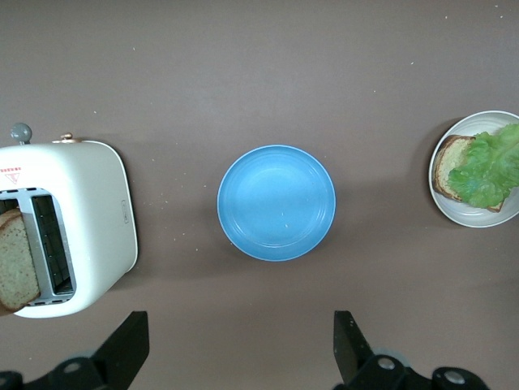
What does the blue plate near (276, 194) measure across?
about 19.7 centimeters
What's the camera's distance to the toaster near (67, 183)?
about 37.7 centimeters
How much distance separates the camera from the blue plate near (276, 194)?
about 53.9 centimeters
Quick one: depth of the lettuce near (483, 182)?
about 51.9 centimeters
